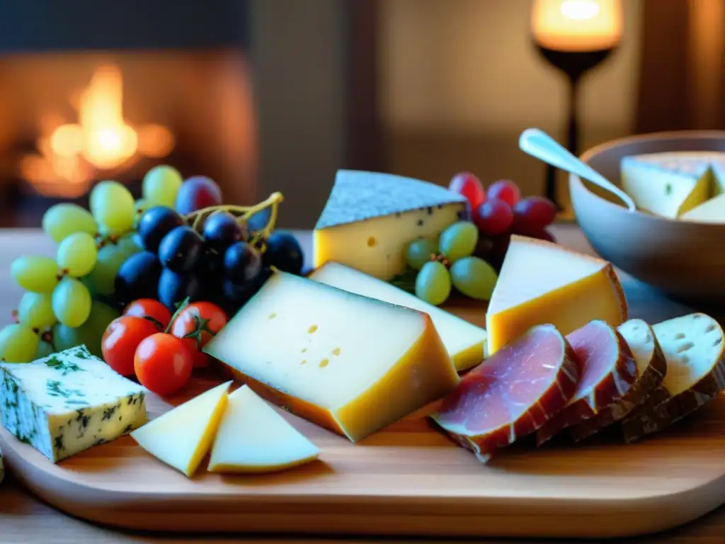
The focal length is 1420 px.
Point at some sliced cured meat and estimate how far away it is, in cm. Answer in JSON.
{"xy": [510, 392], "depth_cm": 61.9}
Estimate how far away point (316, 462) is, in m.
0.61
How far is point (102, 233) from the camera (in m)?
0.75
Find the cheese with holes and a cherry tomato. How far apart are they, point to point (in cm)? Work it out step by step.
Cheese with holes: at (334, 355), depth ≈ 64.8 cm
Cherry tomato: at (199, 328), depth ≈ 67.1 cm
Offset across the image ≈ 6.6 cm
Depth offset = 67.1 - 64.8 = 2.3 cm
Distance = √(offset across the image² + depth offset²) = √(6.6² + 2.3²) = 7.0 cm
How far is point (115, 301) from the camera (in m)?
0.73
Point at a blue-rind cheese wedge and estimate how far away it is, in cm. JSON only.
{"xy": [380, 220], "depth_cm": 76.7}
